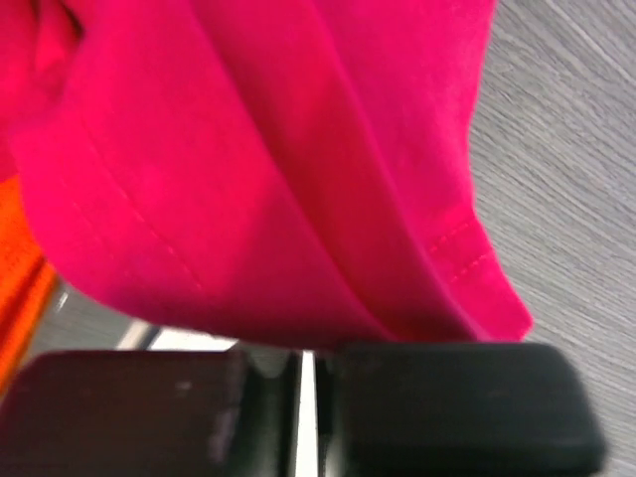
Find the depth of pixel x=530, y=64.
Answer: ~14.9 cm.
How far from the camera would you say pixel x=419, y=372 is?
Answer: ~3.4 cm.
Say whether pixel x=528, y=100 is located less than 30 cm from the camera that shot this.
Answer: Yes.
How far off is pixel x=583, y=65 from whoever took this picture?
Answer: ~15.3 cm.
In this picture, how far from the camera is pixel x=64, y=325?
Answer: ~13.8 cm.
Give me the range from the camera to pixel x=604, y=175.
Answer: ~17.0 cm.
